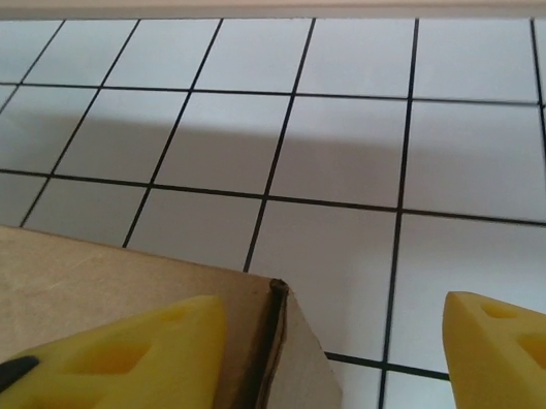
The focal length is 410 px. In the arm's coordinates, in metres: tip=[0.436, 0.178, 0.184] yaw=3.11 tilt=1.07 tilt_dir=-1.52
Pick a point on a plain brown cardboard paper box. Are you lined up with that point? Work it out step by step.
Plain brown cardboard paper box: at (59, 287)
Going straight down, the gripper lands at: (375, 392)
Offset right in the image ~ -0.082 m
Offset up in the image ~ 0.014 m
Image right, in the arm's axes = (cos(yaw), sin(yaw)) = (cos(3.11), sin(3.11)) = (-1.000, 0.032)
Image up, in the arm's axes = (-sin(yaw), cos(yaw)) = (-0.032, -1.000)
Move = offset right * image right + offset up * image up = -0.082 * (-1.000, 0.032) + 0.014 * (-0.032, -1.000) = (0.082, -0.017) m
New position = tip + move = (0.436, 0.178) + (0.082, -0.017) = (0.518, 0.161) m
Length of the move = sqrt(0.082**2 + (-0.017)**2) = 0.084 m
Lined up (within 0.02 m)? 0.084 >= 0.02, so no
